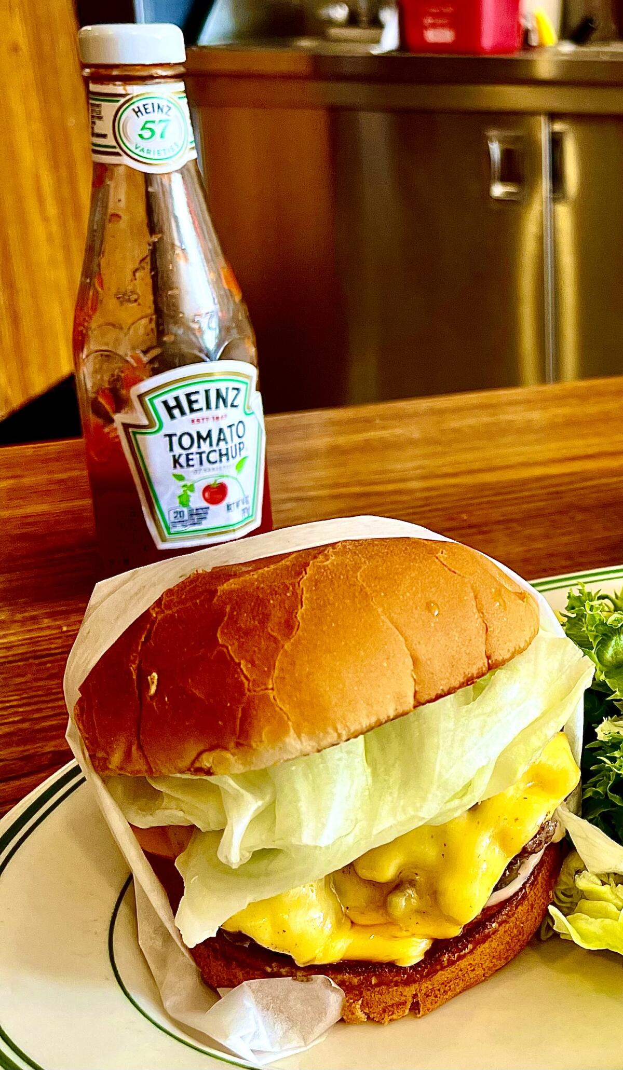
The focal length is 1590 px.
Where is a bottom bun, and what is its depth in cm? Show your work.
Position in the image: (391, 979)
Edges: (201, 973), (535, 931)
Size in the image = sqrt((535 - 201)^2 + (973 - 931)^2) = 337 px
Actual size ≈ 8.4 cm
Distance from the camera = focal length * actual size / size in the image = 1590 * 8.4 / 337 = 39.6 cm
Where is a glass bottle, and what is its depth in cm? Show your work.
Position in the image: (160, 323)
Edges: (130, 24), (181, 550)
Size in the image = sqrt((181 - 130)^2 + (550 - 24)^2) = 528 px
Actual size ≈ 16.6 cm
Distance from the camera = focal length * actual size / size in the image = 1590 * 16.6 / 528 = 50.0 cm
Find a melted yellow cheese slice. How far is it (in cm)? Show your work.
Position in the image: (412, 879)
Edges: (274, 950), (576, 783)
Size in the image = sqrt((576 - 274)^2 + (950 - 783)^2) = 345 px
Actual size ≈ 8.6 cm
Distance from the camera = focal length * actual size / size in the image = 1590 * 8.6 / 345 = 39.6 cm
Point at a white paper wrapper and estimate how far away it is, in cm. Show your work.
Position in the image: (163, 949)
Edges: (222, 547), (222, 1043)
Size in the image = 1043 - 547 = 496 px
Actual size ≈ 12.6 cm
Distance from the camera = focal length * actual size / size in the image = 1590 * 12.6 / 496 = 40.4 cm
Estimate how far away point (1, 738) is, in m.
0.475
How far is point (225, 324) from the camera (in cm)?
50.6
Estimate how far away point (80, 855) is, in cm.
43.3
